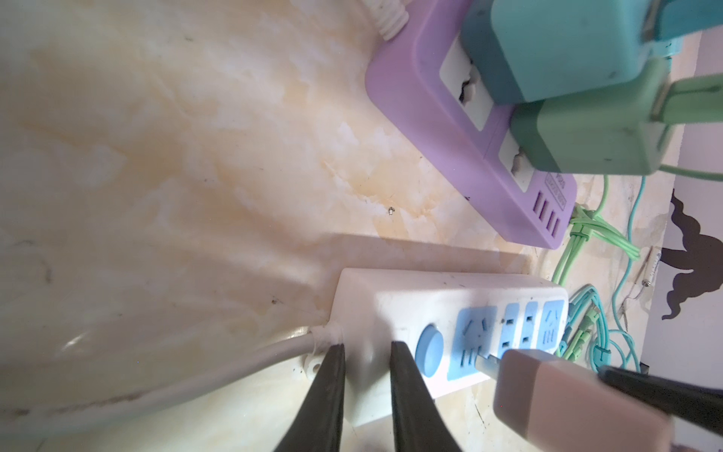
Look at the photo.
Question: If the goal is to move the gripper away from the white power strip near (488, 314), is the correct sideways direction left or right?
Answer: left

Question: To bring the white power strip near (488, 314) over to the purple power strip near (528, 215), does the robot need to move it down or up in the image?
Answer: up

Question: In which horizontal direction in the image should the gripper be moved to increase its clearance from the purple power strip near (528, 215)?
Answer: left

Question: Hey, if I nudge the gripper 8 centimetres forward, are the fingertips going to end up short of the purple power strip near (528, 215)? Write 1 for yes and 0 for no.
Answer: 0

